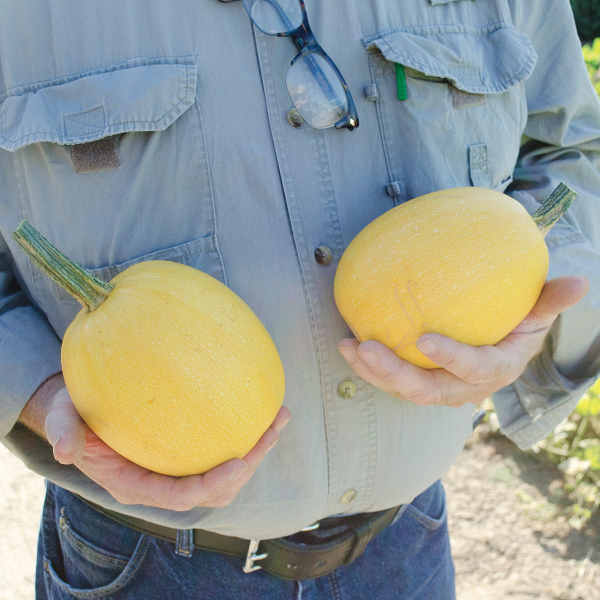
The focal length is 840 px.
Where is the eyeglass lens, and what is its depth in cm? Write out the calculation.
Position in the image: (316, 90)
Endpoints: (300, 57), (332, 124)
Span in pixels = sqrt((332 - 300)^2 + (124 - 57)^2) = 74 px
Real span: about 5.1 cm
Distance from the camera = focal length * real span / span in pixels = 840 * 5.1 / 74 = 57.9 cm
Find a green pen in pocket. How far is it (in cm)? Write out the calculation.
Position in the image: (401, 81)
Endpoints: (399, 63), (402, 99)
Span in pixels = sqrt((402 - 399)^2 + (99 - 63)^2) = 36 px
Real span: about 2.7 cm
Distance from the camera = focal length * real span / span in pixels = 840 * 2.7 / 36 = 63.0 cm
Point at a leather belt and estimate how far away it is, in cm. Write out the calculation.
Position in the image: (287, 549)
Endpoints: (81, 498), (390, 522)
Span in pixels = sqrt((390 - 81)^2 + (522 - 498)^2) = 310 px
Real span: about 24.5 cm
Distance from the camera = focal length * real span / span in pixels = 840 * 24.5 / 310 = 66.4 cm
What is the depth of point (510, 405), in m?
0.76
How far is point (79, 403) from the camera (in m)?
0.55
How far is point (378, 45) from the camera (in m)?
0.60
